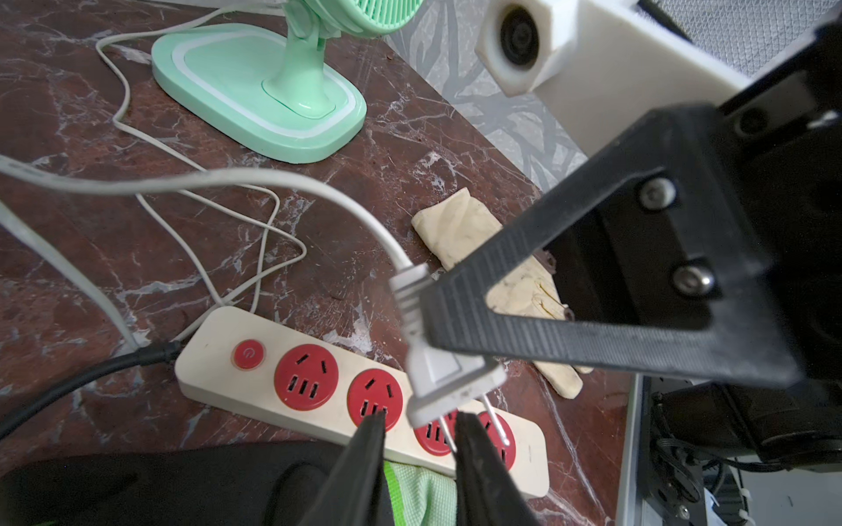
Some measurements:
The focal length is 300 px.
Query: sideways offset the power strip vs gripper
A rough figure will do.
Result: Left 95 mm.
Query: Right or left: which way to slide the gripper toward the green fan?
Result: Left.
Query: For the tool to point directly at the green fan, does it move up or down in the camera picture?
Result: Up.
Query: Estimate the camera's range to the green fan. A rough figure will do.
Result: About 321 mm.
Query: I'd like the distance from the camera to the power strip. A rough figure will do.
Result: About 169 mm.
